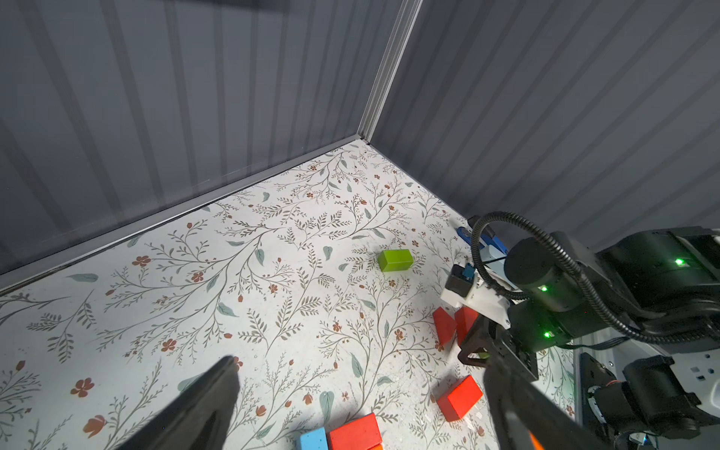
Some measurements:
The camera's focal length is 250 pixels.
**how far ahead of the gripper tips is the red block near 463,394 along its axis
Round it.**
16 cm

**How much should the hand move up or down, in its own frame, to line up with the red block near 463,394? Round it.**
28 cm down

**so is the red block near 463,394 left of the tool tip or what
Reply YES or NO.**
NO

